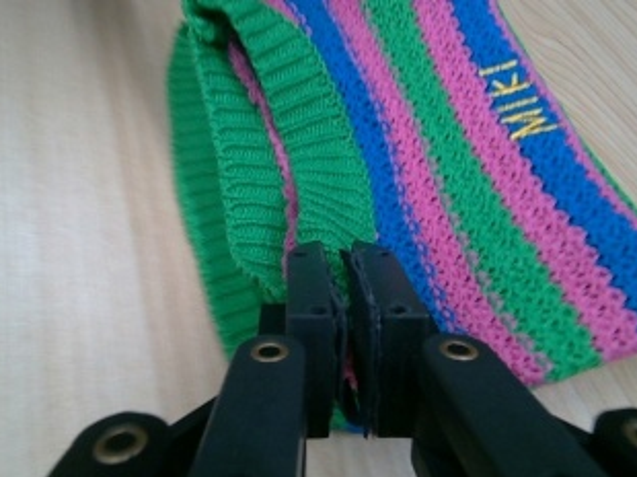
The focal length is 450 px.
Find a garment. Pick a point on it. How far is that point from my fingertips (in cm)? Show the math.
Where the fingertips would meet: pixel (336, 272), depth ≈ 11.2 cm
Garment: pixel (372, 128), depth ≈ 13.4 cm
Forward = object depth - fingertip depth = 13.4 - 11.2 = 2.2 cm
Right of the fingertips ≈ 1.3 cm
Down from the fingertips ≈ -4.2 cm
Straight-line distance = √(forward² + right² + down²) = √(2.2² + 1.3² + (-4.2)²) = 4.9 cm
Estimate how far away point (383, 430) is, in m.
0.078
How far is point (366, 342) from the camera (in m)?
0.078
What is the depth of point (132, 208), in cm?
14.2
